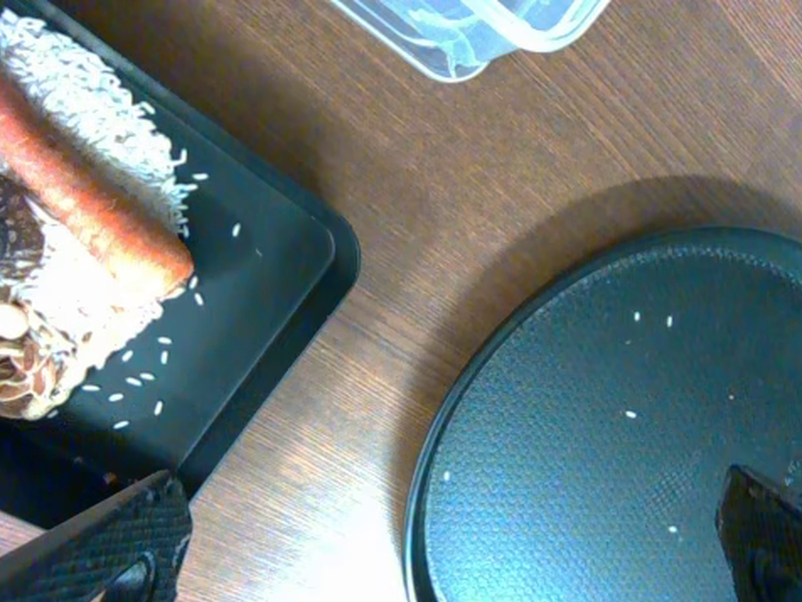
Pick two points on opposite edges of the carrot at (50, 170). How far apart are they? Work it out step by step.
Actual size ~ 2.4 cm
Endpoints: (30, 189), (75, 148)
Apparent size = sqrt((75 - 30)**2 + (189 - 148)**2) = 61 px
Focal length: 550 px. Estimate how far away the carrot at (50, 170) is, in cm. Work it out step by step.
Depth = focal length * actual size / apparent size = 550 * 2.4 / 61 = 21.6 cm
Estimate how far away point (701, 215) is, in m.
0.33
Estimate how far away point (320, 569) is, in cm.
32.0
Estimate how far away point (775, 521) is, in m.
0.08
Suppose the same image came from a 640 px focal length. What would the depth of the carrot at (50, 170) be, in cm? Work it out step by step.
Depth = focal length * actual size / apparent size = 640 * 2.4 / 61 = 25.2 cm
